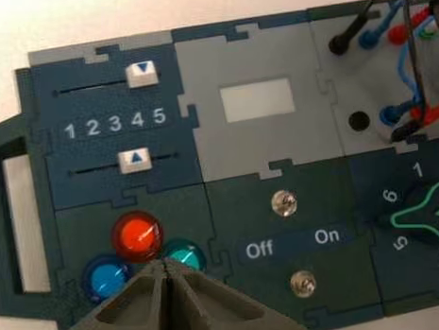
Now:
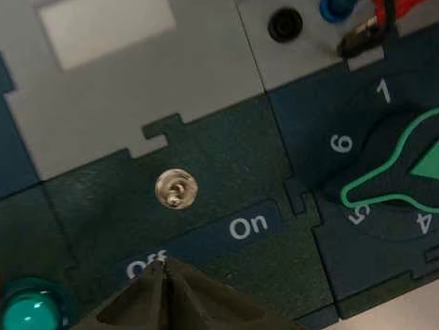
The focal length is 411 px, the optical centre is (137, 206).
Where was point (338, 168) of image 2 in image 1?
[387, 209]
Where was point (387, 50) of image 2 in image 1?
[420, 146]
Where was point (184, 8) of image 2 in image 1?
[301, 102]
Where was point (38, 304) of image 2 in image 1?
[188, 257]
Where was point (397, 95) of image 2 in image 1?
[427, 174]
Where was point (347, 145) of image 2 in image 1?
[394, 197]
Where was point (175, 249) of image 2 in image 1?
[278, 241]
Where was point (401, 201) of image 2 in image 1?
[429, 233]
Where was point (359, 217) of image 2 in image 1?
[400, 245]
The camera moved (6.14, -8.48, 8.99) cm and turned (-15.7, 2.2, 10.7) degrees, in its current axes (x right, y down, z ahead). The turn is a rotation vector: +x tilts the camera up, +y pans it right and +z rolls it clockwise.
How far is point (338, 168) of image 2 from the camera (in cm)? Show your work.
Same point in image 1: (387, 209)
Lens distortion: small
Without the rotation = (387, 209) rotated by (15.7, -2.2, -10.7) degrees = (364, 48)
Shift in y = 48 − 168 = -120 px
Pixels from centre = 48 − 206 = -158 px
Depth = (focal length × move down − pixels from centre × move ahead) ÷ shift = (411 × (-8.48) − (-158) × 8.99) ÷ (-120) = (-3485.28 − (-1420.42)) ÷ (-120) = -2064.86 ÷ (-120) = 17.2 cm
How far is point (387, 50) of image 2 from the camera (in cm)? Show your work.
Same point in image 1: (420, 146)
Lens distortion: small
Without the rotation = (420, 146) rotated by (15.7, -2.2, -10.7) degrees = (396, -29)
Shift in y = -29 − 50 = -79 px
Pixels from centre = -29 − 206 = -235 px
Depth = (focal length × move down − pixels from centre × move ahead) ÷ shift = (411 × (-8.48) − (-235) × 8.99) ÷ (-79) = (-3485.28 − (-2112.65)) ÷ (-79) = -1372.63 ÷ (-79) = 17.4 cm
